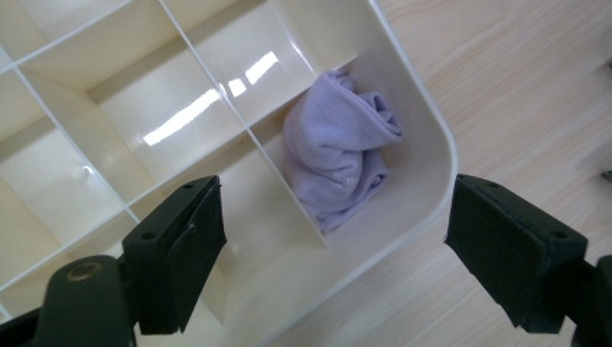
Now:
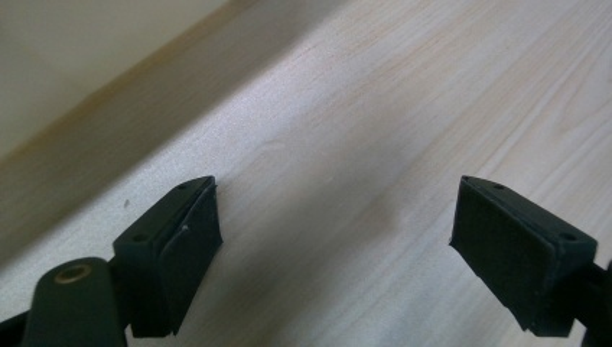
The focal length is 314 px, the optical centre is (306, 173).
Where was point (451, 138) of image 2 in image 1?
[419, 300]
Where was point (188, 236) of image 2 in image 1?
on the gripper
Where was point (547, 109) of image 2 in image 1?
hidden
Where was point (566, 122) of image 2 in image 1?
hidden
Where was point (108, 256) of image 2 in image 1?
on the gripper
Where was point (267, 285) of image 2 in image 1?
out of view
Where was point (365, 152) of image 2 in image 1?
[365, 307]
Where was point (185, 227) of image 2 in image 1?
on the gripper
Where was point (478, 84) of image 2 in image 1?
[445, 267]
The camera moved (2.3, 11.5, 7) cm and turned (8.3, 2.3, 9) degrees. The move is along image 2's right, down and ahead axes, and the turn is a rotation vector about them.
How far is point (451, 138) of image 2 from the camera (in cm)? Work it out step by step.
In image 1: (419, 300)
Lens distortion: small
Corrected for the turn = (419, 300) rotated by (-8.3, -2.3, -9) degrees = (435, 334)
Parallax in y = 334 - 138 = 196 px
Pixels from centre = 334 - 173 = 161 px
Depth = (focal length * move down - pixels from centre * move ahead) / parallax = (314 * 11.5 - 161 * 7) / 196 = (3611 - 1127) / 196 = 2484 / 196 = 12.7 cm
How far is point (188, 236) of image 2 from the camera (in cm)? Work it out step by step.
In image 1: it moves with the camera, so can't triangulate
Estimated depth ~ 7.3 cm
